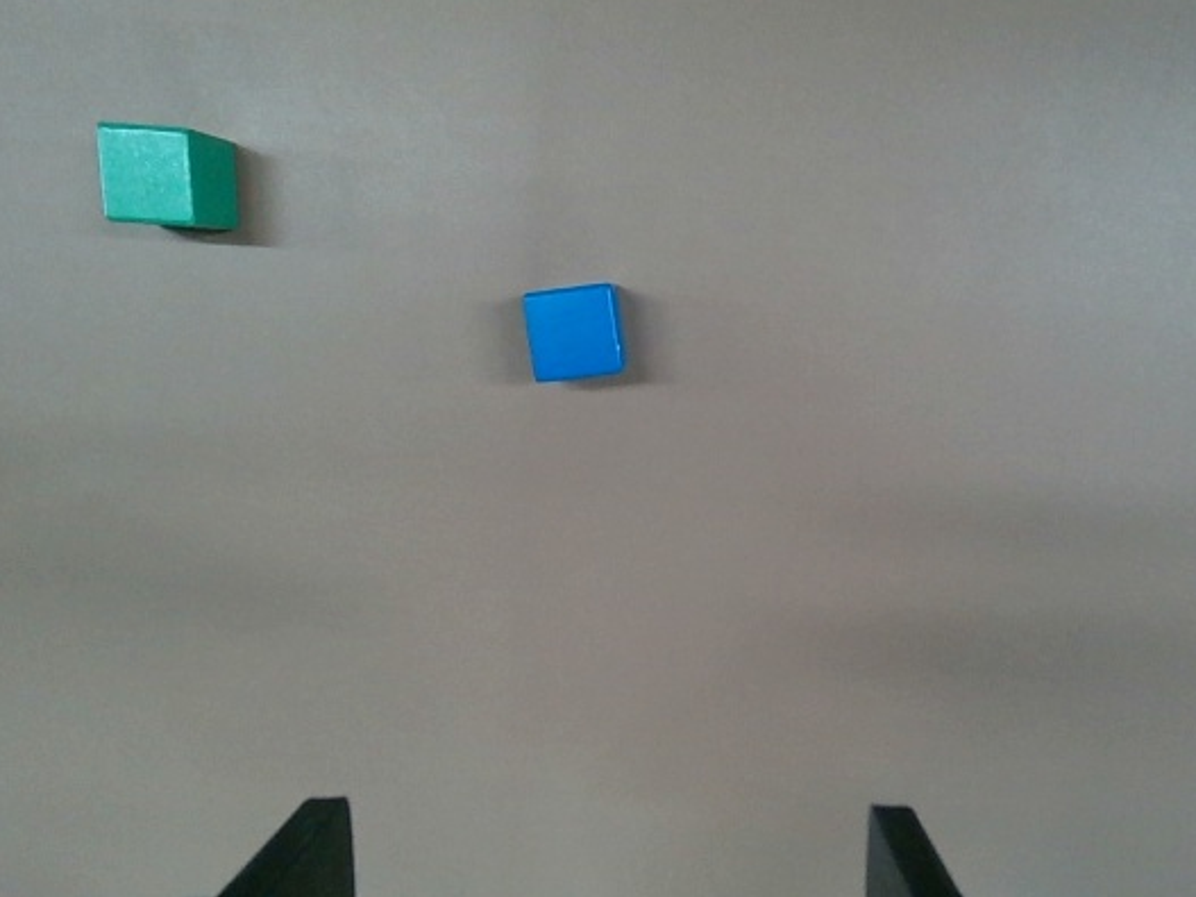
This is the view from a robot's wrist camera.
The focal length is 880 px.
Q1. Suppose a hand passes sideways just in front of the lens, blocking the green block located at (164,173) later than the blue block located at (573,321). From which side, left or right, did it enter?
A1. Right.

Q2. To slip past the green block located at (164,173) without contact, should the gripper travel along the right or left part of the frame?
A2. Right.

